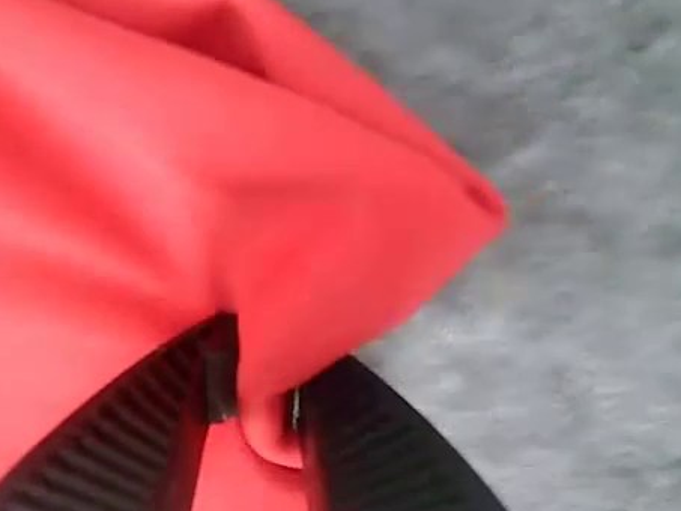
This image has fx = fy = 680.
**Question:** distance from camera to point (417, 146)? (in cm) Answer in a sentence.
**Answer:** The camera sees point (417, 146) at a depth of 9.8 cm.

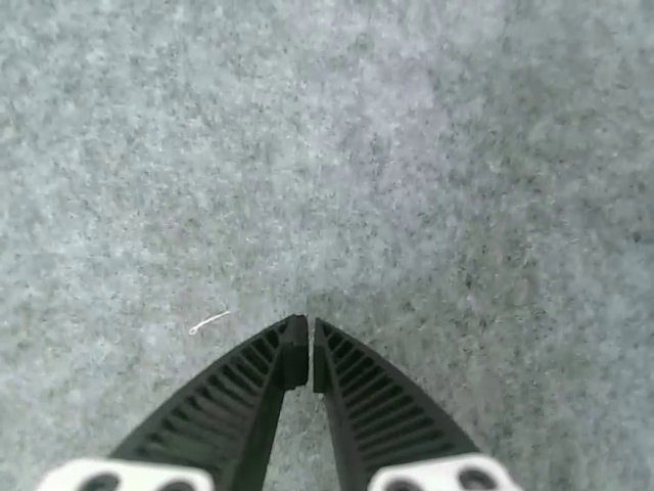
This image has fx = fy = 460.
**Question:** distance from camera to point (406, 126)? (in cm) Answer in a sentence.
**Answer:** The camera sees point (406, 126) at a depth of 14.5 cm.

